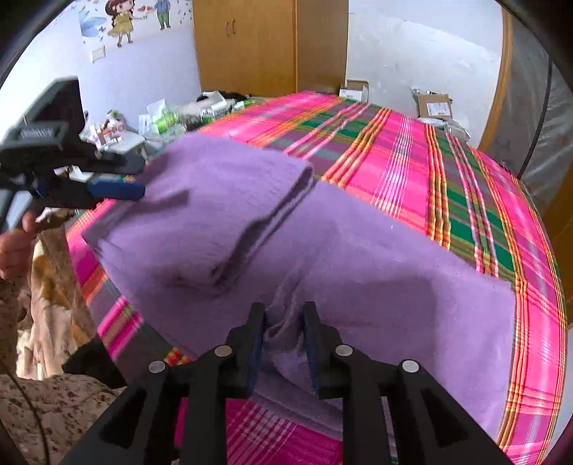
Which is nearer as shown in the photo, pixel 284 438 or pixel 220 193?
pixel 284 438

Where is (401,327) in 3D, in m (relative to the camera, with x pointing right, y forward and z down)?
(0.074, 0.118, 0.048)

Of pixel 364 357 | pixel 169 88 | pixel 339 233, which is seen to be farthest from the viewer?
pixel 169 88

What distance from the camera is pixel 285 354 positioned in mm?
111

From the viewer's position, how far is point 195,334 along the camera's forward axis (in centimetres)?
12.4

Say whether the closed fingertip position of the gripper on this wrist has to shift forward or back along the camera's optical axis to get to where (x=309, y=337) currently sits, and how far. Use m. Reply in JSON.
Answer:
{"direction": "back", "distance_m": 0.038}

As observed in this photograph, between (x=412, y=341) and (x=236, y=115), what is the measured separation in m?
0.48

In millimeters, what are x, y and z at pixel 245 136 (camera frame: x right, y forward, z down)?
(-61, 318, -184)

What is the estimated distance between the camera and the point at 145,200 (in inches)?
7.94

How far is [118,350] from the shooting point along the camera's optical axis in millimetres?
116

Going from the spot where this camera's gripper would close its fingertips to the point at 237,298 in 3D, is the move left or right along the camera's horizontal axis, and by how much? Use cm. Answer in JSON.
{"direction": "left", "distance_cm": 3.1}

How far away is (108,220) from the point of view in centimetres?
19.4

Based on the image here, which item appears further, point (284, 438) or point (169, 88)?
point (169, 88)

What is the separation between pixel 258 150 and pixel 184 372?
0.697 ft

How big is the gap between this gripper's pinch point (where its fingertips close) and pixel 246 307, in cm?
2.5

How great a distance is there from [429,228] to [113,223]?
335 millimetres

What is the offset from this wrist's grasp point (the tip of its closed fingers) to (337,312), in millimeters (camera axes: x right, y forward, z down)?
(32, -2, 2)

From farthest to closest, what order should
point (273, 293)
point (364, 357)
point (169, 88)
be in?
point (169, 88) > point (273, 293) > point (364, 357)

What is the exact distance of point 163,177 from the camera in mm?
220

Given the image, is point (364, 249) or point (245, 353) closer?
point (245, 353)

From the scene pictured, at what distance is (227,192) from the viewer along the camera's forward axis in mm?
185

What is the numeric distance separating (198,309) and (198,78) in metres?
1.67

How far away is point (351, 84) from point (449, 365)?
1526mm

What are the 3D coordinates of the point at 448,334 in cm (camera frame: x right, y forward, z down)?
(11.1, 10.9, 5.7)

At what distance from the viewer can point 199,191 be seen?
0.19 m

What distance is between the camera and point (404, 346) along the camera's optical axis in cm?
11.0

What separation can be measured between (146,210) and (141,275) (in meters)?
0.08
